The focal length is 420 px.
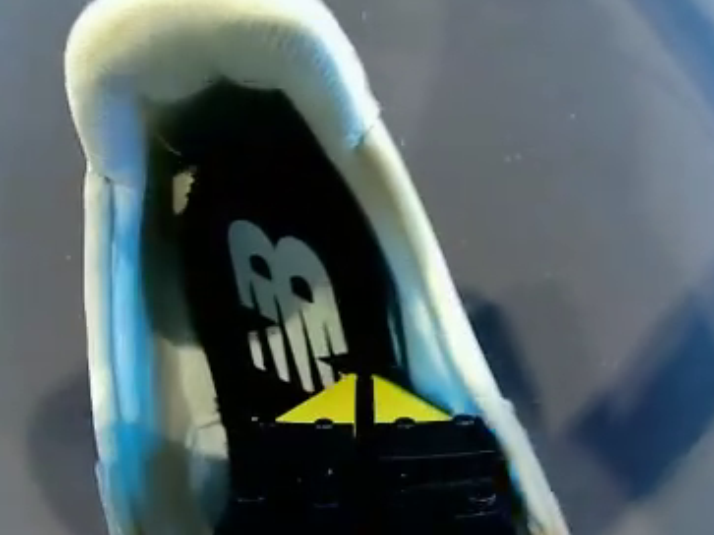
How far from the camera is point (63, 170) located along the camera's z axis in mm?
148

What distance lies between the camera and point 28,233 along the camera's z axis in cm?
14.4

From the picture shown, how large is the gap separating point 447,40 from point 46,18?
0.219 meters

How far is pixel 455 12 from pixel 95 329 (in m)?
0.204

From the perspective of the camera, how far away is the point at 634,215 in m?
0.184

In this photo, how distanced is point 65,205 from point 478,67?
0.661ft

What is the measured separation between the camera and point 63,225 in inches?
5.80

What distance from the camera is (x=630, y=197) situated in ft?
0.606

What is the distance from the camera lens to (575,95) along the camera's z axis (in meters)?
0.184

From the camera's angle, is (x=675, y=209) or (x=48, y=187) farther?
(x=675, y=209)

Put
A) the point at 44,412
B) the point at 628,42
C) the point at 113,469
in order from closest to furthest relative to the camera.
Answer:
the point at 113,469 → the point at 44,412 → the point at 628,42

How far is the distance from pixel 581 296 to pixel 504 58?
12.3cm

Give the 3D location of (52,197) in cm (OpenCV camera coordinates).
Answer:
(-13.6, -2.6, 14.7)

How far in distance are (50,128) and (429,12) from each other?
0.194m

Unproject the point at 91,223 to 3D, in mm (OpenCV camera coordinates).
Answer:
(-52, -7, 69)

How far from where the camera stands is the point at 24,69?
146mm

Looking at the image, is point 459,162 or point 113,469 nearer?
point 113,469

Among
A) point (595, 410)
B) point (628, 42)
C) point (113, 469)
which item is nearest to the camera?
point (113, 469)

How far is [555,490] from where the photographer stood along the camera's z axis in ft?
0.554

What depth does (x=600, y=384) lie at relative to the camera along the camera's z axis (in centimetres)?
17.6

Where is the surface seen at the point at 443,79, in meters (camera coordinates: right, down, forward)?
(0.040, -0.085, 0.174)

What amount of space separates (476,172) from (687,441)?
0.721 feet
